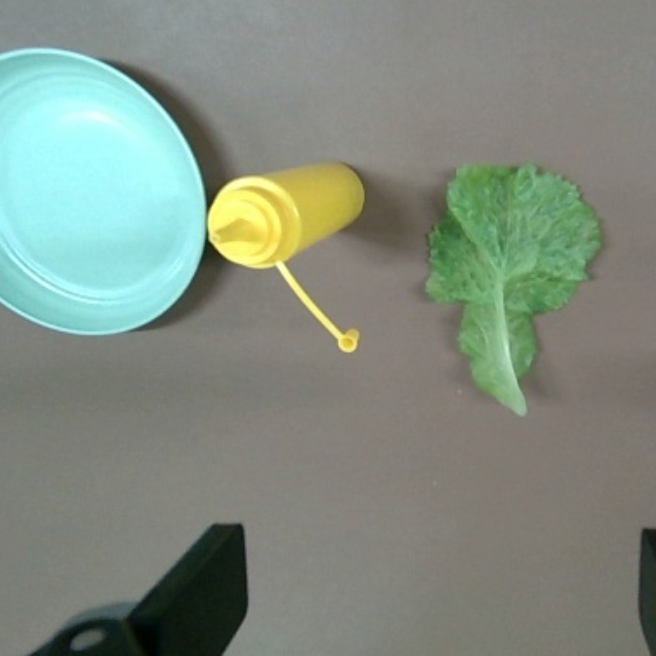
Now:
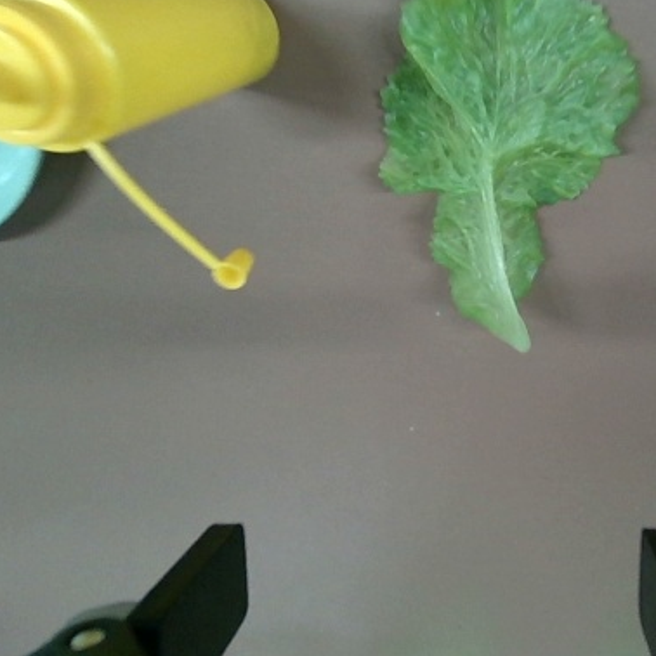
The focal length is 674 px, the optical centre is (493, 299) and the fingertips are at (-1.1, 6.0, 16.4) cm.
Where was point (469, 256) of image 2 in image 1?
[485, 347]
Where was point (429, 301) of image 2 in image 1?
[453, 381]
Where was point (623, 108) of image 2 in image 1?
[591, 250]
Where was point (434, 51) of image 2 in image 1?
[468, 211]
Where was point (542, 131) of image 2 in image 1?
[536, 263]
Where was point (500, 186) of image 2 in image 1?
[508, 299]
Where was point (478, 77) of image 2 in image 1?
[495, 227]
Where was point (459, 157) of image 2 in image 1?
[480, 279]
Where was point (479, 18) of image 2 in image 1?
[497, 190]
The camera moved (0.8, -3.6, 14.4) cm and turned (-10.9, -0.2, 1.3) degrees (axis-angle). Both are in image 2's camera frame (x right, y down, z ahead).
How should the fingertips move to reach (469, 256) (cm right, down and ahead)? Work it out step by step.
Match in image 1: (485, 347)
Lens distortion: small
Without the rotation = (485, 347) rotated by (10.9, 0.2, -1.3) degrees = (487, 218)
Shift in y = 218 - 256 = -38 px
Pixels from centre = 218 - 299 = -81 px
Depth = (focal length * move down - pixels from centre * move ahead) / shift = (674 * (-3.6) - (-81) * 14.4) / (-38) = (-2426.4 - (-1166.4)) / (-38) = -1260 / (-38) = 33.2 cm
Right of the camera = (x - centre x) * depth / focal length = (469 - 493) * 33.2 / 674 = -1.2 cm
Down from the camera = (y - centre y) * depth / focal length = (256 - 299) * 33.2 / 674 = -2.1 cm
From the fingertips = (right, down, depth) - fingertips = (-1.2, -2.1, 33.2) - (-1.1, 6.0, 16.4) = (-0.1, -8.1, 16.8) cm
Would the fingertips close on that exact spot? no
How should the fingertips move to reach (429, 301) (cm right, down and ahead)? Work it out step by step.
Match in image 1: (453, 381)
Lens distortion: small
Without the rotation = (453, 381) rotated by (10.9, 0.2, -1.3) degrees = (456, 253)
Shift in y = 253 - 301 = -48 px
Pixels from centre = 253 - 299 = -46 px
Depth = (focal length * move down - pixels from centre * move ahead) / shift = (674 * (-3.6) - (-46) * 14.4) / (-48) = (-2426.4 - (-662.4)) / (-48) = -1764 / (-48) = 36.8 cm
Right of the camera = (x - centre x) * depth / focal length = (429 - 493) * 36.8 / 674 = -3.5 cm
Down from the camera = (y - centre y) * depth / focal length = (301 - 299) * 36.8 / 674 = 0.1 cm
From the fingertips = (right, down, depth) - fingertips = (-3.5, 0.1, 36.8) - (-1.1, 6.0, 16.4) = (-2.4, -5.9, 20.4) cm
Would the fingertips close on that exact spot? no
